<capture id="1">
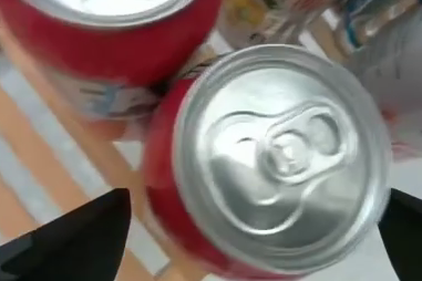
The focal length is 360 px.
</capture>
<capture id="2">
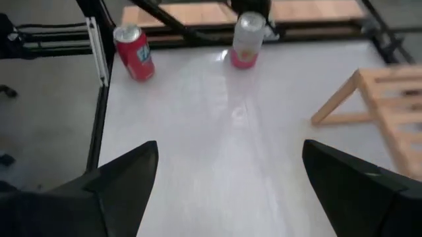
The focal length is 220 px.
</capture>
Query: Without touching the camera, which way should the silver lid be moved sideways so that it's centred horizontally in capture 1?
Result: left
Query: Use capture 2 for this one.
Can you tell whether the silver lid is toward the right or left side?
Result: left
